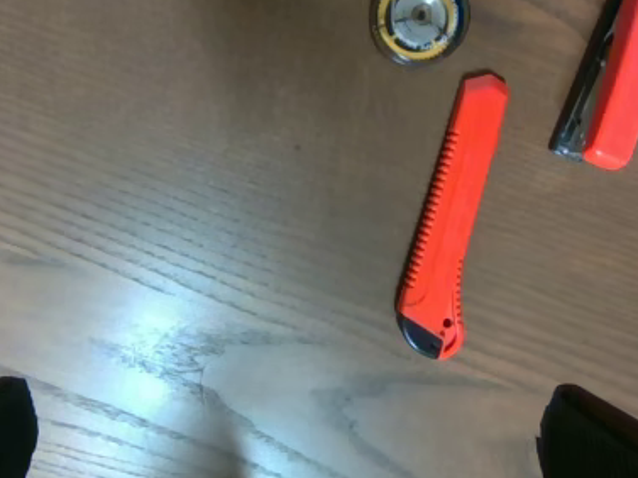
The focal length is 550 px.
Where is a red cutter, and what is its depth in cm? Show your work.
Position in the image: (429, 299)
Endpoints: (424, 352), (475, 77)
Apparent span = √((475 − 424)² + (352 − 77)²) = 280 px
Actual span ≈ 14.3 cm
Distance from the camera = focal length × actual span ÷ apparent span = 550 × 14.3 ÷ 280 = 28.1 cm
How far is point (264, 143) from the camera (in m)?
0.281
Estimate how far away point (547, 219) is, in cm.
29.5
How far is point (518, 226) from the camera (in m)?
0.295
